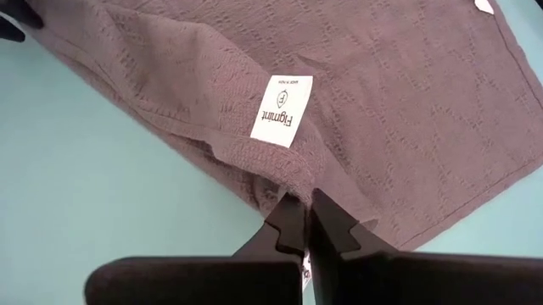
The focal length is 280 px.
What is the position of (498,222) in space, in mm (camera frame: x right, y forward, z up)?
(282, 339, -86)

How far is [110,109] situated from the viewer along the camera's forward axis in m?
0.316

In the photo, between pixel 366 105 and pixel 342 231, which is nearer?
pixel 342 231

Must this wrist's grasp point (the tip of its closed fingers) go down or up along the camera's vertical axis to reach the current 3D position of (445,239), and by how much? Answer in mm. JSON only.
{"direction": "down", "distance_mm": 86}

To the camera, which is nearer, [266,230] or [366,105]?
[266,230]

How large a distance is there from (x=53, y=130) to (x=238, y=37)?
0.782 ft

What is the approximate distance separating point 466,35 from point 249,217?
0.358 m

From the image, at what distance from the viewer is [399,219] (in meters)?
0.328

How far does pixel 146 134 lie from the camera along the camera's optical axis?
31.8 centimetres

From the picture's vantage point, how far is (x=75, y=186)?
30.8 cm

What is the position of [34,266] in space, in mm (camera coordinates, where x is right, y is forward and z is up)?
(-262, 299, -124)

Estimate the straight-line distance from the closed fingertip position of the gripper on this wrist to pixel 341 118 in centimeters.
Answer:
23.8

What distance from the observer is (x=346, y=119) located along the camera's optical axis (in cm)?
32.8

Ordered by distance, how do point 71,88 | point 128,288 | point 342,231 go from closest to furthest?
1. point 128,288
2. point 342,231
3. point 71,88

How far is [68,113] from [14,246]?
0.158 metres

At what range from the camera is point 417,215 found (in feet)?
1.080

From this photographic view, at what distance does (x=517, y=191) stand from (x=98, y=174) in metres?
0.509

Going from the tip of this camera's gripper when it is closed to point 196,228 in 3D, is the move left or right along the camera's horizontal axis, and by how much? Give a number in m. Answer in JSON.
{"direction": "left", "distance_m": 0.098}

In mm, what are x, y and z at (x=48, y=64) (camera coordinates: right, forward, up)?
(-259, 315, 103)

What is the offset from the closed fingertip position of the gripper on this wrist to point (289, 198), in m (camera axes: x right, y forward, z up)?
(-0.005, -0.017, 0.003)

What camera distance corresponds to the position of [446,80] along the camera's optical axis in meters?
0.342

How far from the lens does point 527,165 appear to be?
1.135 feet

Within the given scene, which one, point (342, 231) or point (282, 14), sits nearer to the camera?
point (342, 231)

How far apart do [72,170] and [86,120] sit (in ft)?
0.193

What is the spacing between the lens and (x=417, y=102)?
33.6 centimetres

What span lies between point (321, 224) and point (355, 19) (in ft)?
1.090

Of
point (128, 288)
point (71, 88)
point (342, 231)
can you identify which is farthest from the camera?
point (71, 88)
